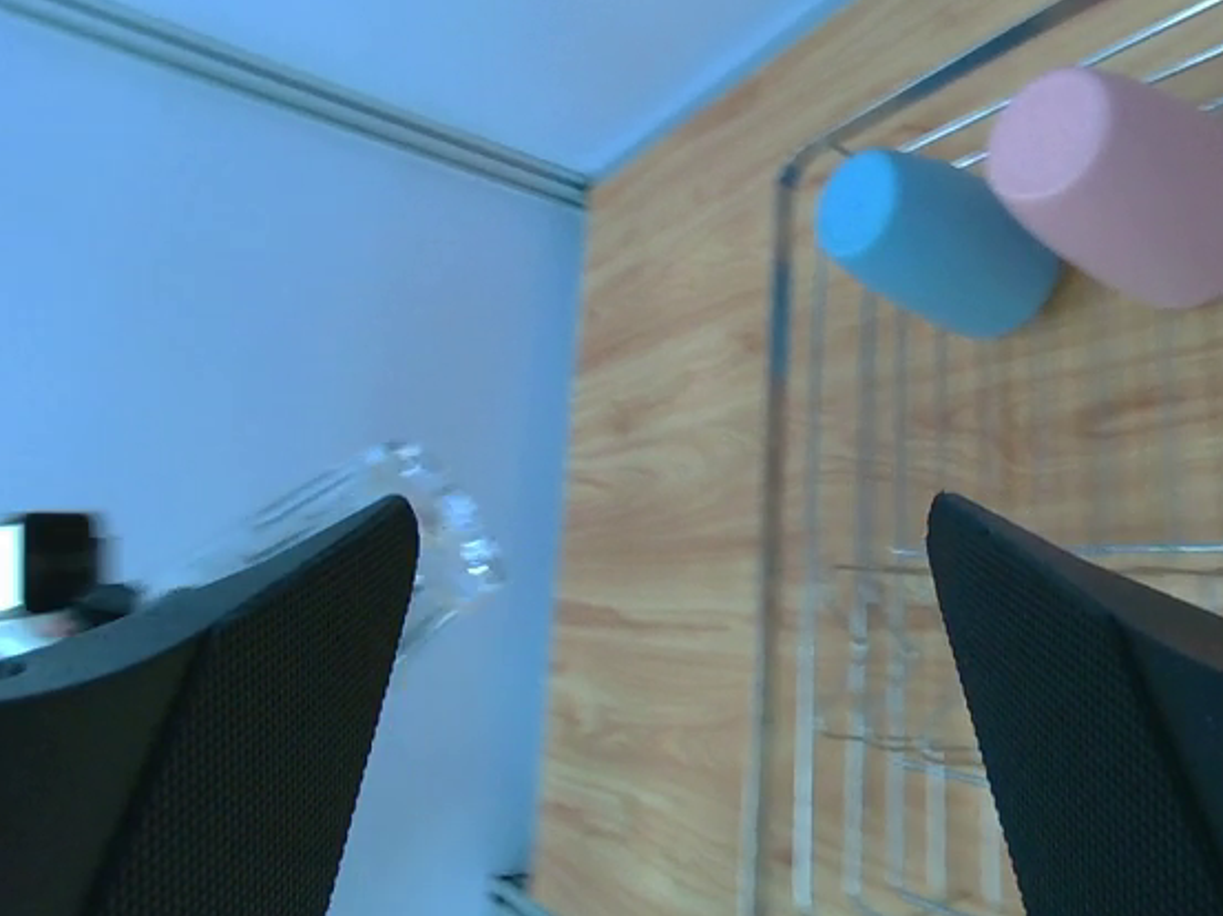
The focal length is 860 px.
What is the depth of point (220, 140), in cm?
78.4
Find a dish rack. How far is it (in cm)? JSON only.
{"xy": [1208, 450], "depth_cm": 36.7}
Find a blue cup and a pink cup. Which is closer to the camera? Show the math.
Blue cup: at (907, 224), depth ≈ 37.1 cm
Pink cup: at (1135, 184), depth ≈ 29.9 cm
Comparison: 29.9 < 37.1
Closer: pink cup
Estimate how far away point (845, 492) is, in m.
0.54
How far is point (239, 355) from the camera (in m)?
0.77
